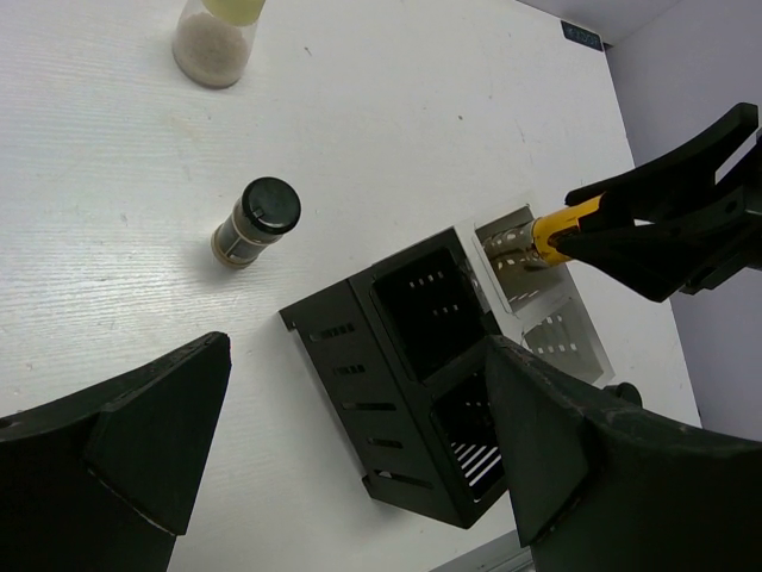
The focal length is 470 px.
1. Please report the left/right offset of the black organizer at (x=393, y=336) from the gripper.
Roughly 2 cm right for the black organizer.
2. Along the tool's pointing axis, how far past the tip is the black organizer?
9 cm in the pointing direction.
